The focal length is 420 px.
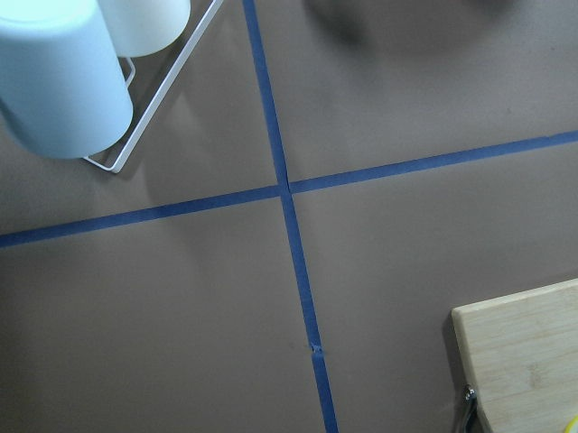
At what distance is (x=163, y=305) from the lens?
33.2cm

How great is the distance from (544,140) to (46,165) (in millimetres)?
414

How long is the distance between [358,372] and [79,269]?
236 millimetres

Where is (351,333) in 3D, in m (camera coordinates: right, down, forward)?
(0.050, 0.092, 0.338)

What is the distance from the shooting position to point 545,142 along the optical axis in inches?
14.15

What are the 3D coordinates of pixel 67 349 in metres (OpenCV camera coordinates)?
(-0.172, 0.101, 0.325)

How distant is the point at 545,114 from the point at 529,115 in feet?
0.048

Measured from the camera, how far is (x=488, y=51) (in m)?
0.362

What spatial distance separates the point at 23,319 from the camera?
0.325m

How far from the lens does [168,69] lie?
1.130ft

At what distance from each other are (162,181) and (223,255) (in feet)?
0.255

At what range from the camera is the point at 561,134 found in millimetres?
360

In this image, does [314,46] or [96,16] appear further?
[314,46]

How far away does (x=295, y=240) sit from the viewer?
0.342 metres

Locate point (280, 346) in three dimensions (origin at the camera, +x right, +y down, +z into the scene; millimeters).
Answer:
(-7, 102, 334)

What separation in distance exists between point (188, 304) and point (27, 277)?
0.127 m

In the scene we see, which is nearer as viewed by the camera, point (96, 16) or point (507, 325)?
point (96, 16)

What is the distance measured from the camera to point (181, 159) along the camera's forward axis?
341mm

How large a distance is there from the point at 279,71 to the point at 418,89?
0.389ft

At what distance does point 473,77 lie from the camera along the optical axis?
360 millimetres
